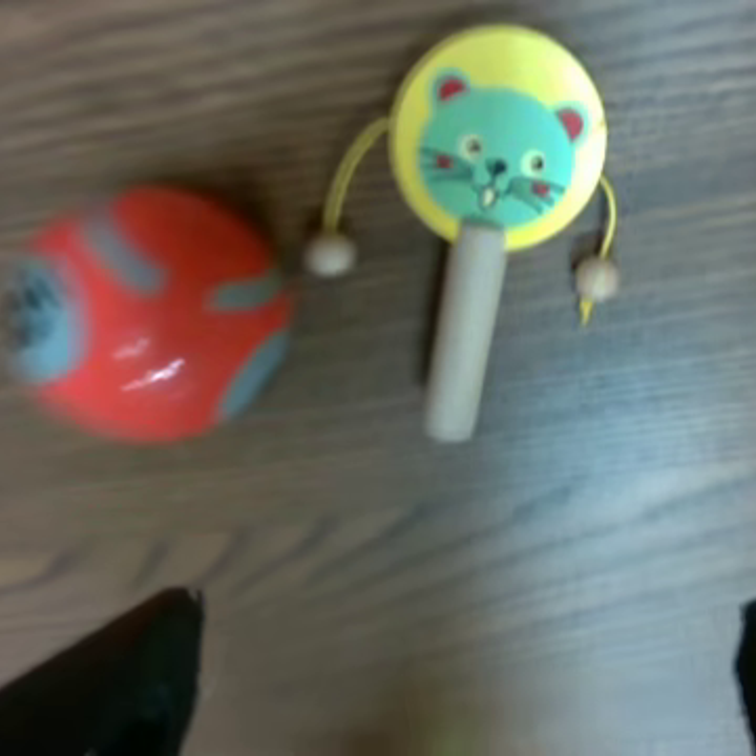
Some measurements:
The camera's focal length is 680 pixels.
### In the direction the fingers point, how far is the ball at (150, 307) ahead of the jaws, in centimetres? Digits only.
5.6

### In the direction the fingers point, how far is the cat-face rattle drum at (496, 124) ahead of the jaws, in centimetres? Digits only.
9.6

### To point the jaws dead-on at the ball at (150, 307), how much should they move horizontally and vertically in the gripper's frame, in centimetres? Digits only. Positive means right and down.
-6.4, -2.6

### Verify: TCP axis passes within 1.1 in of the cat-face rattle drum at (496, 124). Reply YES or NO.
NO

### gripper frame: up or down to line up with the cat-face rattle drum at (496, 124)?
up

